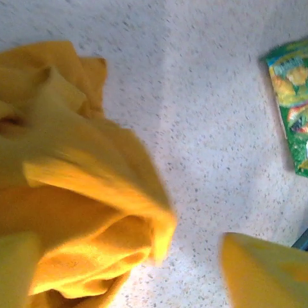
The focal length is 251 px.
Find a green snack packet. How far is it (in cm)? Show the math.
Location: (299, 108)
Endpoints: (295, 40), (295, 172)
Apparent span = 172 - 40 = 132 px
Physical span ≈ 16.8 cm
Distance = focal length * physical span / apparent span = 251 * 16.8 / 132 = 31.9 cm
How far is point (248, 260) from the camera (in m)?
0.073
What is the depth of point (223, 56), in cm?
27.0
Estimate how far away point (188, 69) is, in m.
0.249
